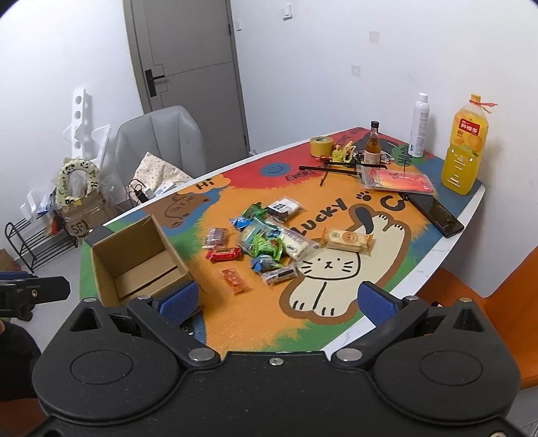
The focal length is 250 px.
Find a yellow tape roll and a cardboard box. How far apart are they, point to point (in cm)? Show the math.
Yellow tape roll: at (322, 146), depth ≈ 79.1 cm
Cardboard box: at (135, 261), depth ≈ 48.9 cm
Offset in the image plane ≈ 57.3 cm
Depth offset = 79.1 − 48.9 = 30.2 cm
Straight-line distance = √(offset in the image plane² + depth offset²) = √(57.3² + 30.2²) = 64.8 cm
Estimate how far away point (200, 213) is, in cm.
63.6
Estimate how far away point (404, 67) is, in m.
0.748
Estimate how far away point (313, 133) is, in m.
1.464
